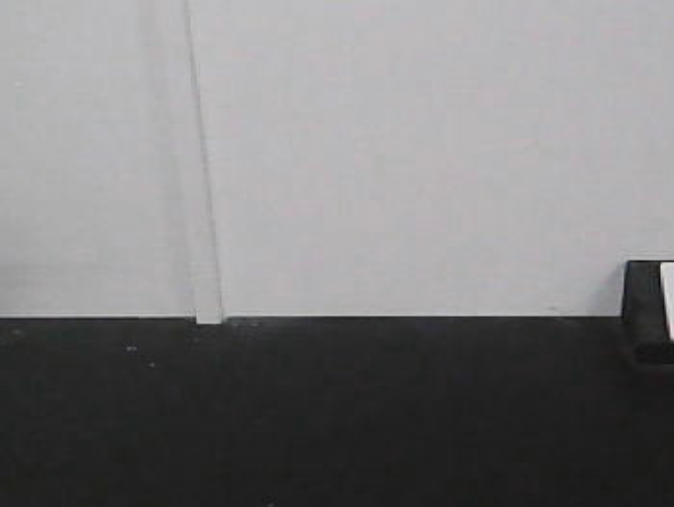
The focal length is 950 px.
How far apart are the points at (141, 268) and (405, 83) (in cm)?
34.0
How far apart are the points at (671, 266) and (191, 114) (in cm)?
49.6
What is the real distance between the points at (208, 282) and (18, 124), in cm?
23.9
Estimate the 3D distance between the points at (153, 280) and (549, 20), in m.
0.49
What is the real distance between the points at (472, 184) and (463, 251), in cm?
7.7
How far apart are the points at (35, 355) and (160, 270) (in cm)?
14.6
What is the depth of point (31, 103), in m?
0.92
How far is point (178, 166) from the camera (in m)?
0.93
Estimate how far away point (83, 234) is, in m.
0.97
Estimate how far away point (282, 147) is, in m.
0.93
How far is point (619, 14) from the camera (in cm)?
87.3
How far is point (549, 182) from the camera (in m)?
0.94
